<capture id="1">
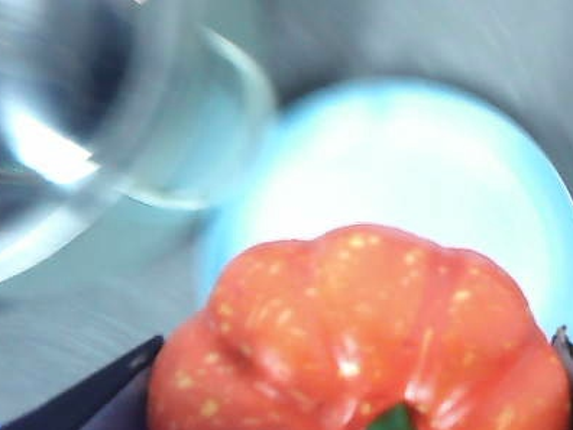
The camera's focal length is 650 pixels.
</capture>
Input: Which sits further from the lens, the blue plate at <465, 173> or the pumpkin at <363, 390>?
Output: blue plate
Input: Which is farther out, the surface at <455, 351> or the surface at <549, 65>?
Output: surface at <549, 65>
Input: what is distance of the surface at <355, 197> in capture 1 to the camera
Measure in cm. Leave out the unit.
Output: 36.1
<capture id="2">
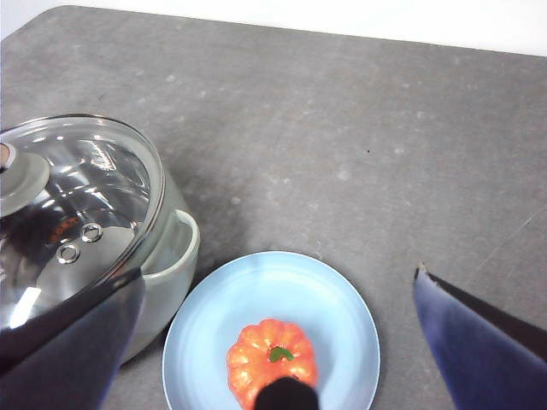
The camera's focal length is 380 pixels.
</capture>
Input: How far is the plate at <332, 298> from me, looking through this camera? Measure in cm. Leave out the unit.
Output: 39.6
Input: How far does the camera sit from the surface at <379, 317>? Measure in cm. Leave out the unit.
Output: 38.9
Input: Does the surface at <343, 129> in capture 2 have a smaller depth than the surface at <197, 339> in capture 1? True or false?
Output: false
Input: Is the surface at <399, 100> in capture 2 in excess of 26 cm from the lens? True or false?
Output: true
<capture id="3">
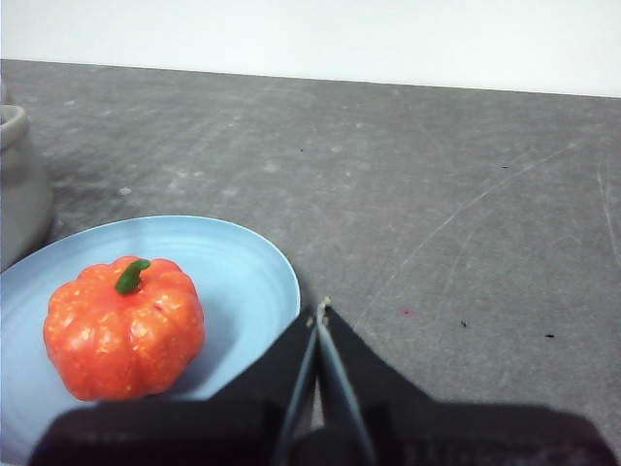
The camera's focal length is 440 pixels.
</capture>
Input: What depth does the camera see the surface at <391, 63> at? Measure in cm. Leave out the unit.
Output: 71.4
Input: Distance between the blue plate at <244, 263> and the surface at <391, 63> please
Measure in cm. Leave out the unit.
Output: 52.2
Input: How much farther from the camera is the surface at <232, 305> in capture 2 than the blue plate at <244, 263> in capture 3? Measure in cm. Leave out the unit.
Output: 8.2
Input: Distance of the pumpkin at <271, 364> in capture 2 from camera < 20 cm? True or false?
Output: false
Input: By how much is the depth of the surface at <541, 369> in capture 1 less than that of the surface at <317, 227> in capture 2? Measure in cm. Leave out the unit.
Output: 35.6
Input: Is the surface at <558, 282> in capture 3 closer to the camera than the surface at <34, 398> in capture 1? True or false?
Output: true
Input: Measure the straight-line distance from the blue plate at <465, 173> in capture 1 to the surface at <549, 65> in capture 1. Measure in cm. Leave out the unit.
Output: 7.4
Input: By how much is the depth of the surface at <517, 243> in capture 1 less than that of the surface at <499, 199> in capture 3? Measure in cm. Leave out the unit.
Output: 7.2
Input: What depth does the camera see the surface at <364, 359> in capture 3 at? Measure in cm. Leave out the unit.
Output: 9.3
